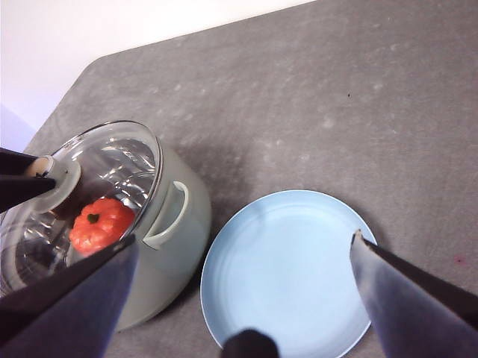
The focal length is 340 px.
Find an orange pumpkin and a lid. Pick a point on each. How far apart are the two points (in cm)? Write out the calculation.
Orange pumpkin: pixel (103, 220), depth ~ 40.1 cm
Lid: pixel (116, 154), depth ~ 47.3 cm
Offset across the image ~ 8.4 cm
Depth offset = 47.3 - 40.1 = 7.2 cm
Distance = sqrt(offset across the image**2 + depth offset**2) = sqrt(8.4**2 + 7.2**2) = 11.1 cm
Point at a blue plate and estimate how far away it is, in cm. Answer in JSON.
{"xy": [278, 279], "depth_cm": 37.9}
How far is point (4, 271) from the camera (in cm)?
38.5
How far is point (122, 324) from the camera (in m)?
0.37
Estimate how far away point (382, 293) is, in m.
0.11
